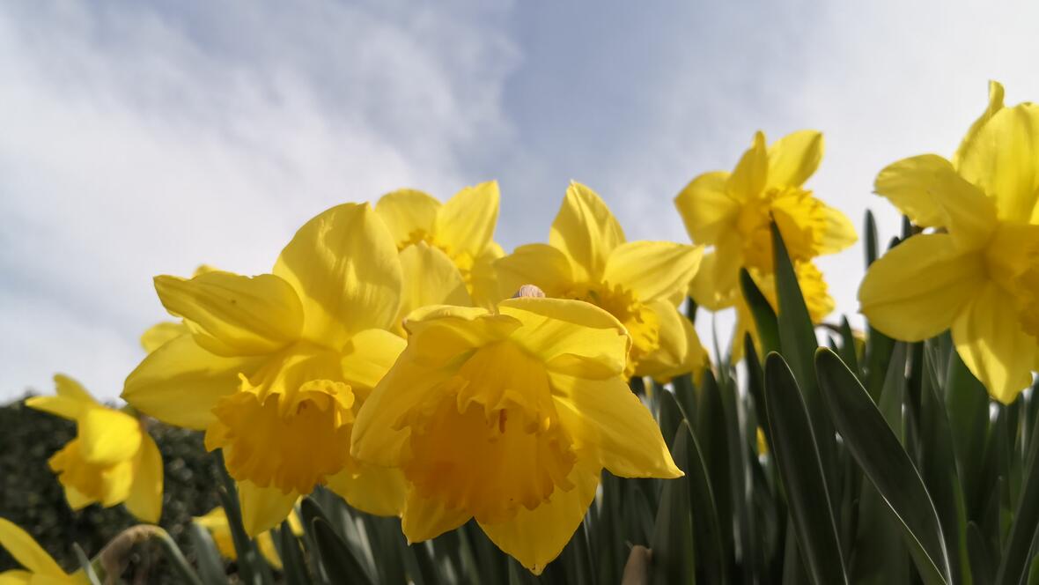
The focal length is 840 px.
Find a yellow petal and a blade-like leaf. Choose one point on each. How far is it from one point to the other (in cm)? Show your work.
Yellow petal: at (235, 311), depth ≈ 25.0 cm
Blade-like leaf: at (803, 358), depth ≈ 27.3 cm
Difference in the image plane ≈ 17.7 cm
Depth difference = 27.3 - 25.0 = 2.3 cm
Total distance = sqrt(difference in the image plane^2 + depth difference^2) = sqrt(17.7^2 + 2.3^2) = 17.8 cm
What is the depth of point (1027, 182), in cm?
27.2
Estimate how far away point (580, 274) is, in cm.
37.0
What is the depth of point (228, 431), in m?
0.255
